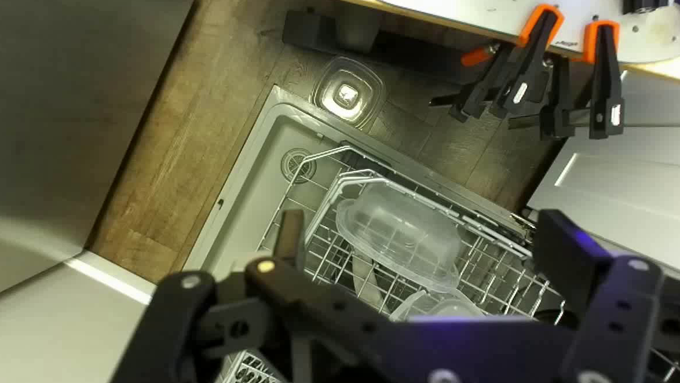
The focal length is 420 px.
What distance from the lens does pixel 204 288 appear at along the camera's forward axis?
10.6 centimetres

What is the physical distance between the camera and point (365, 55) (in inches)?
43.08

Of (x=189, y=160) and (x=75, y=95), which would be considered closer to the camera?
(x=75, y=95)

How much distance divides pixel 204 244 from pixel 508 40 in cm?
81.9

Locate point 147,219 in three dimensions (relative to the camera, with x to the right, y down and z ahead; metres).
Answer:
(-0.542, 0.078, 1.206)

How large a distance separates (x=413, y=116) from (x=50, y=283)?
101.2 cm

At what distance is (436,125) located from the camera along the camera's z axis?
1181 millimetres

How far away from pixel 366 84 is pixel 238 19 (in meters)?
0.378

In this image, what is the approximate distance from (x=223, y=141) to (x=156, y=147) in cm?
18.5

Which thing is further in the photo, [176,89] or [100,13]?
[176,89]

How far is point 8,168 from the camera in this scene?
2.321 feet

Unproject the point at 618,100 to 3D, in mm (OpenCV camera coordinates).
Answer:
(254, -83, 386)

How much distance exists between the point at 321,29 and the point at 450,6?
27.54 inches

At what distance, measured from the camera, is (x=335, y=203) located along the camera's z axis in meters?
0.556

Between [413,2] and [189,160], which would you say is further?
[189,160]

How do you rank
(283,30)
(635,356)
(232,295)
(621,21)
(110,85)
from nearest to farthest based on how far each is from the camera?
(635,356) < (232,295) < (621,21) < (110,85) < (283,30)

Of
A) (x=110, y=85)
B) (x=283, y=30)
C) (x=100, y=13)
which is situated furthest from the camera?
(x=283, y=30)

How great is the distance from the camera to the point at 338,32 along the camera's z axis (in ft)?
3.308

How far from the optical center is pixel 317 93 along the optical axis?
45.29 inches

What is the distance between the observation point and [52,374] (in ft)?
2.606

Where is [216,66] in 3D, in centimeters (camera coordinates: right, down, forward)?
(-32.9, -33.4, 113.6)

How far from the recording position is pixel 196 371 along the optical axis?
0.091 meters

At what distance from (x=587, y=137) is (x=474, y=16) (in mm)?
745
